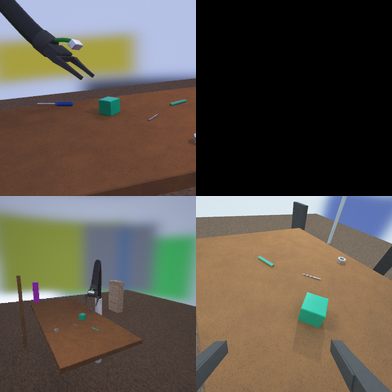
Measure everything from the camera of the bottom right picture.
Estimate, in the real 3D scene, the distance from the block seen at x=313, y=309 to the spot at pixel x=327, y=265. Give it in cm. Approx. 23.8 centimetres
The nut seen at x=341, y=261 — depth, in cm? Approx. 36.7 centimetres
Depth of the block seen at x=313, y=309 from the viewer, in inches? Approx. 7.0 inches
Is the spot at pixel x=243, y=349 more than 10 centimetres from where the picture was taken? Yes
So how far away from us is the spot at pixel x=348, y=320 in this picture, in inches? Approx. 8.7 inches
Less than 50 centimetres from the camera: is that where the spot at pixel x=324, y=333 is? Yes
